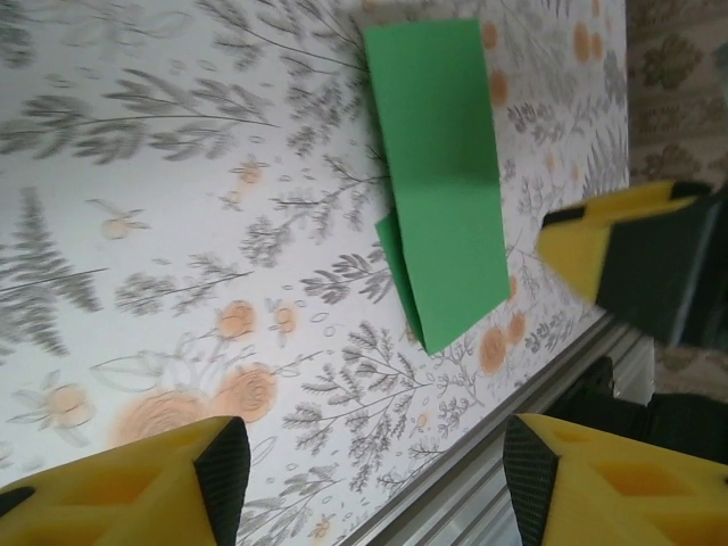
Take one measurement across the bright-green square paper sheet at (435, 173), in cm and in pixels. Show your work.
Physical span ~ 20.3 cm
Edge pixels: (423, 23), (450, 342)
Apparent span = sqrt((450 - 423)**2 + (342 - 23)**2) = 320 px
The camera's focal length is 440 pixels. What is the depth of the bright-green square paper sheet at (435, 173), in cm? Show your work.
Depth = focal length * physical span / apparent span = 440 * 20.3 / 320 = 27.9 cm
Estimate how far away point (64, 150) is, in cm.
16.0
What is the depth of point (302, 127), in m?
0.229
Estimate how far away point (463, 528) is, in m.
0.355
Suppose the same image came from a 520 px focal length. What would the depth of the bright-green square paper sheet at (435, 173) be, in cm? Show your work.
Depth = focal length * physical span / apparent span = 520 * 20.3 / 320 = 33.0 cm
